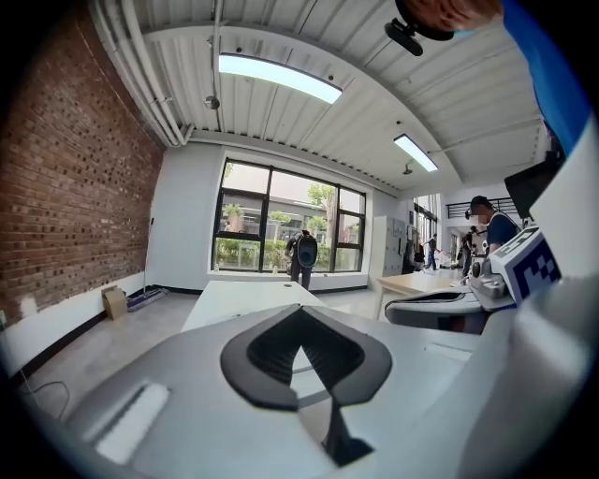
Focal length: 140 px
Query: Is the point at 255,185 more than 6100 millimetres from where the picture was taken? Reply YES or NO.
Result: NO
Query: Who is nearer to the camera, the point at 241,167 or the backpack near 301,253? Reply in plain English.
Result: Of the point at 241,167 and the backpack near 301,253, the one in front from the camera's view is the backpack near 301,253.
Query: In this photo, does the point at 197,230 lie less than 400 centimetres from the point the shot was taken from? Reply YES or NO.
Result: YES
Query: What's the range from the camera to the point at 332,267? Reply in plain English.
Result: The distance between the lens and the point at 332,267 is 332.3 centimetres.
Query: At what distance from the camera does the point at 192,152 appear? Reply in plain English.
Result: The z-distance from the camera to the point at 192,152 is 200.6 centimetres.
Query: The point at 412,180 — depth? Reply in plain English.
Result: The range from the camera to the point at 412,180 is 301.2 centimetres.
